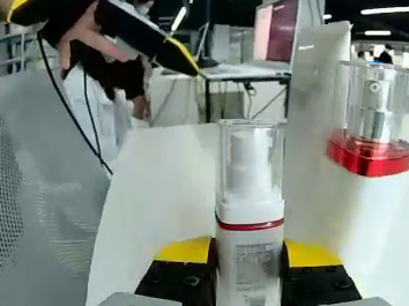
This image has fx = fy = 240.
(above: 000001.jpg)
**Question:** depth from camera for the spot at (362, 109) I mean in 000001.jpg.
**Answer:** The spot at (362, 109) sits about 9.0 centimeters away.

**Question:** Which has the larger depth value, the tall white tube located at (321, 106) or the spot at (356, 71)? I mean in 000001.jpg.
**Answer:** The tall white tube located at (321, 106), I'd say.

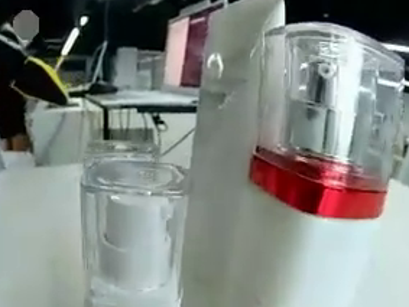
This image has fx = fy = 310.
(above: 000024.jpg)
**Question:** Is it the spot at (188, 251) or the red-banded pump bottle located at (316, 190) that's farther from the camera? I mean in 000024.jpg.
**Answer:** I'd go with the spot at (188, 251).

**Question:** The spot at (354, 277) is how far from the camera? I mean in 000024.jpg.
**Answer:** About 8.2 centimeters from the camera.

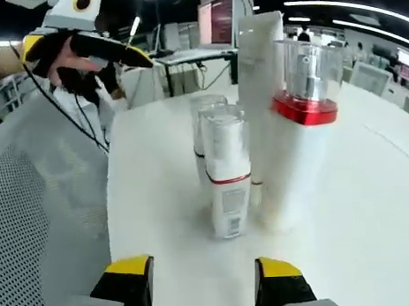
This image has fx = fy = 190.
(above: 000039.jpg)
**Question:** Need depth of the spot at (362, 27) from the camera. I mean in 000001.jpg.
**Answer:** It's 406.4 centimeters away.

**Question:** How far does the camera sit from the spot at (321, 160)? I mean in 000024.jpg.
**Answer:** About 7.8 centimeters.

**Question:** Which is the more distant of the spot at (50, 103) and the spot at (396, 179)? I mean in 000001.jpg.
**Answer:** I think the spot at (50, 103).

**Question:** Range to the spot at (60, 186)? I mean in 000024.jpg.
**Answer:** 41.9 centimeters from the camera.

